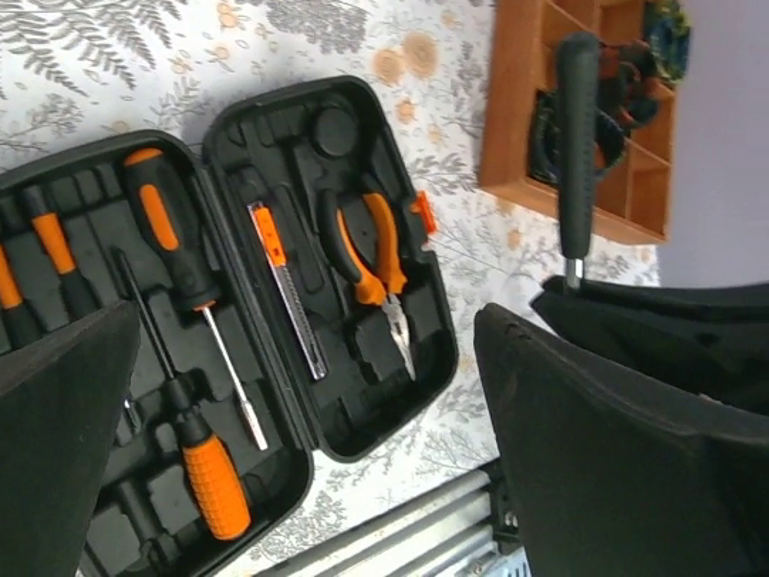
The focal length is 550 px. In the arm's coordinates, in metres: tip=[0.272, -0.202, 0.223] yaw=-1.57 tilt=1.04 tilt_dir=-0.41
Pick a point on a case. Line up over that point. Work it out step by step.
Case: at (329, 392)
Spot straight below the gripper: (118, 288)
Error right in the image ≈ 0.139 m
Error up in the image ≈ -0.074 m
Image right, in the arm's axes = (cos(yaw), sin(yaw)) = (cos(-1.57), sin(-1.57)) = (0.001, -1.000)
Image up, in the arm's axes = (-sin(yaw), cos(yaw)) = (1.000, 0.001)
Move = error right × image right + error up × image up = 0.139 × (0.001, -1.000) + (-0.074) × (1.000, 0.001) = (-0.074, -0.139) m
Target = tip + move = (0.272, -0.202) + (-0.074, -0.139) = (0.198, -0.341) m
Distance to move = √((-0.074)² + (-0.139)²) = 0.157 m
Lined up before moving (within 0.02 m)? 0.157 ≥ 0.02, so no
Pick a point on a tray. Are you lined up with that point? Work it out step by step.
Tray: at (528, 51)
Spot straight below the gripper: (118, 288)
Error right in the image ≈ 0.340 m
Error up in the image ≈ 0.200 m
Image right, in the arm's axes = (cos(yaw), sin(yaw)) = (cos(-1.57), sin(-1.57)) = (0.001, -1.000)
Image up, in the arm's axes = (-sin(yaw), cos(yaw)) = (1.000, 0.001)
Move = error right × image right + error up × image up = 0.340 × (0.001, -1.000) + 0.200 × (1.000, 0.001) = (0.200, -0.340) m
Target = tip + move = (0.272, -0.202) + (0.200, -0.340) = (0.472, -0.542) m
Distance to move = √(0.200² + (-0.340)²) = 0.394 m
Lined up (within 0.02 m)? 0.394 ≥ 0.02, so no
